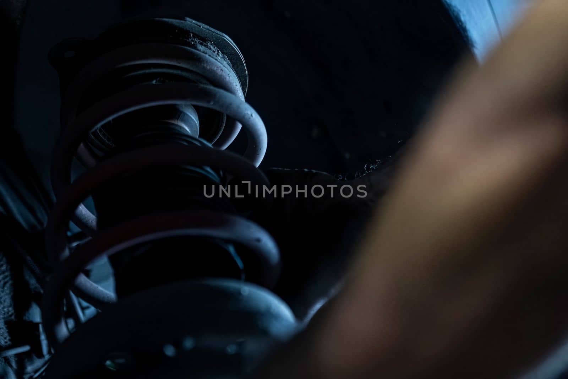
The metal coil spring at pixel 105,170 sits 391 mm from the camera.
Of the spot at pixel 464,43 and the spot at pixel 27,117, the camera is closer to the spot at pixel 464,43.
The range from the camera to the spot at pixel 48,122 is 569 mm.
